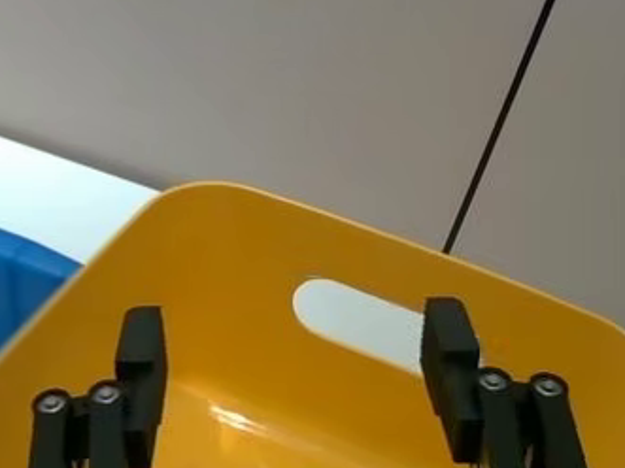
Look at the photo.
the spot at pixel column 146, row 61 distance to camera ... 0.392 meters
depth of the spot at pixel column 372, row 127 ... 0.365 meters
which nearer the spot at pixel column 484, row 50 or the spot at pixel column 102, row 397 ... the spot at pixel column 102, row 397
